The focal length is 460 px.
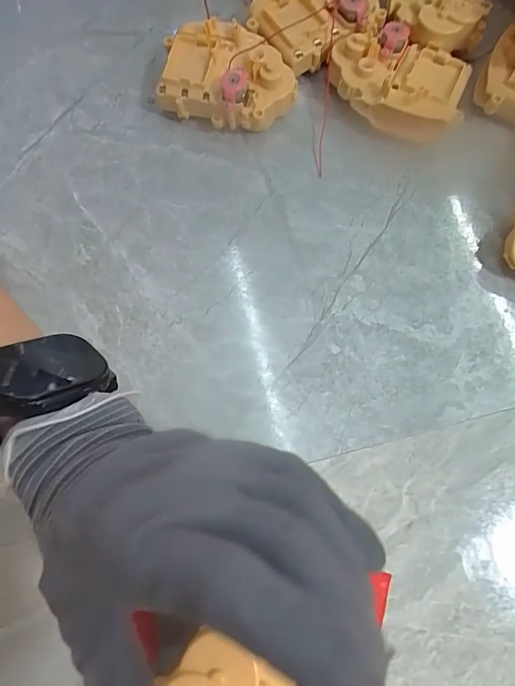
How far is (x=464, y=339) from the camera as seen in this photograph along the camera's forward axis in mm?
296

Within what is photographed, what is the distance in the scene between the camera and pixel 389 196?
0.330m

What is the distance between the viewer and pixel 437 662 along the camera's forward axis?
0.242 metres

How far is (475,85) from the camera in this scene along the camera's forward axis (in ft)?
1.138

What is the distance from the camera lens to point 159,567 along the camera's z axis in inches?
4.92

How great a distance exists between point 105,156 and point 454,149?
0.258 meters

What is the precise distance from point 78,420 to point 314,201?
0.750ft

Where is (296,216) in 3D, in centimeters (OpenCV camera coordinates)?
(2.8, -9.0, 32.7)

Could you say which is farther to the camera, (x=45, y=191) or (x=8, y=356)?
(x=45, y=191)

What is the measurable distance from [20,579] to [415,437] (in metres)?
0.243

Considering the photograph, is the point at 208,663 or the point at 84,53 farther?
the point at 84,53

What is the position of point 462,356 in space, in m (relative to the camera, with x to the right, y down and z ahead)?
(0.131, 0.009, 0.293)

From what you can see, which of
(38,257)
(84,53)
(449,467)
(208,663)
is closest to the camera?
(208,663)

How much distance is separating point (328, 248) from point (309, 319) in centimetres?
5.5

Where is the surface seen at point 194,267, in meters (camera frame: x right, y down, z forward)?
(-0.043, -0.052, 0.316)

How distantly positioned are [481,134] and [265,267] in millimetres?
192

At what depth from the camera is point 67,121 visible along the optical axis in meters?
0.353

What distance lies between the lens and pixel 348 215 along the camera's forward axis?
32.6cm

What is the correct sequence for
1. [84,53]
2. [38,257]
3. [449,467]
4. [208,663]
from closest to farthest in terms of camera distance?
[208,663] → [449,467] → [38,257] → [84,53]

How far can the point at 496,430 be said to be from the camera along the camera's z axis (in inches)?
11.00

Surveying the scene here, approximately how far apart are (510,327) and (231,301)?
0.604 ft

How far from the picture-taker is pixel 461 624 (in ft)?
0.811

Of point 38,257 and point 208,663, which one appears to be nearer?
point 208,663
